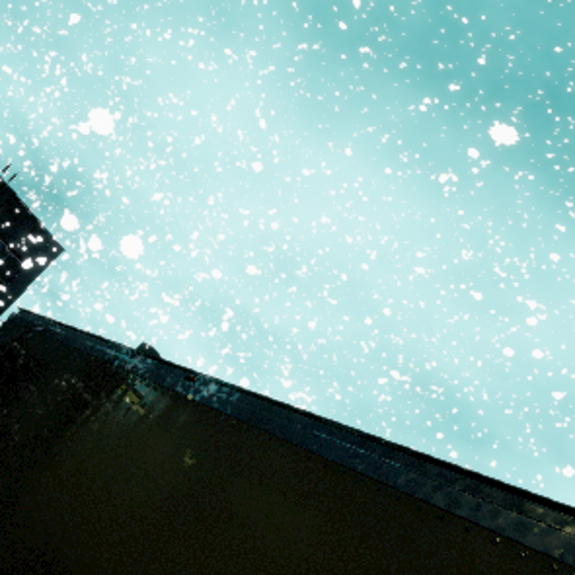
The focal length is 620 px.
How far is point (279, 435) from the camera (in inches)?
156

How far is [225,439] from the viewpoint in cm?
419

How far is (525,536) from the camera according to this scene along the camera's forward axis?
9.37ft

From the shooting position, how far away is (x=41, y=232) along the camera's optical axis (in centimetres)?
3516

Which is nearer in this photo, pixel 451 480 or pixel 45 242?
pixel 451 480

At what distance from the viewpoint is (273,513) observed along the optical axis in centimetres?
355

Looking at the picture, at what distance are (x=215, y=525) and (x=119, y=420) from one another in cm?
162

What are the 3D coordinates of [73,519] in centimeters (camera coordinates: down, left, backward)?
(164, 154, -435)

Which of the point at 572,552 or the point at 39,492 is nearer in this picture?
the point at 572,552

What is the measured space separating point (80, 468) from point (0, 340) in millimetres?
3928

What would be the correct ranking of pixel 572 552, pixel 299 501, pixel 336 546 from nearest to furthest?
1. pixel 572 552
2. pixel 336 546
3. pixel 299 501

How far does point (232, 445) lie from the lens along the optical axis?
4.11 meters

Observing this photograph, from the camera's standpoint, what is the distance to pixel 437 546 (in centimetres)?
300

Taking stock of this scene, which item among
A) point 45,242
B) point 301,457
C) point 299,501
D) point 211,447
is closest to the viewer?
point 299,501

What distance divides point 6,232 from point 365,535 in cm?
3493

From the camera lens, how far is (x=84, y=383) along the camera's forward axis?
576 cm

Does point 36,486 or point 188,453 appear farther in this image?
point 36,486

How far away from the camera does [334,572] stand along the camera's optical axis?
3.14 metres

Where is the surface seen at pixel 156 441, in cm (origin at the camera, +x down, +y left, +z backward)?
(111, 98, -453)

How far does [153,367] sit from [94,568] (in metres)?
1.78

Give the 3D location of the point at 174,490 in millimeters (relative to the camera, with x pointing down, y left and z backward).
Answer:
(1292, 760, -4064)

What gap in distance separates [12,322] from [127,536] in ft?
17.0

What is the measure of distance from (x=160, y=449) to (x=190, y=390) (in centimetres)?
51
